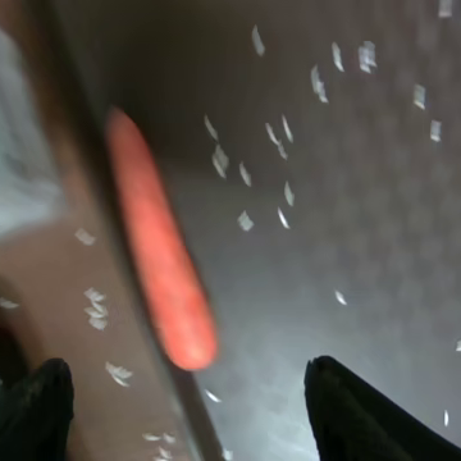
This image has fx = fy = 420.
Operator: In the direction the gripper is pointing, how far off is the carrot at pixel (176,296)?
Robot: 10.0 centimetres.
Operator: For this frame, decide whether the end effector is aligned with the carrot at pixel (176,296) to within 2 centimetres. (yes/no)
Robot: No.
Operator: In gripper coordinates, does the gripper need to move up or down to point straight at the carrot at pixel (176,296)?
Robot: Down.
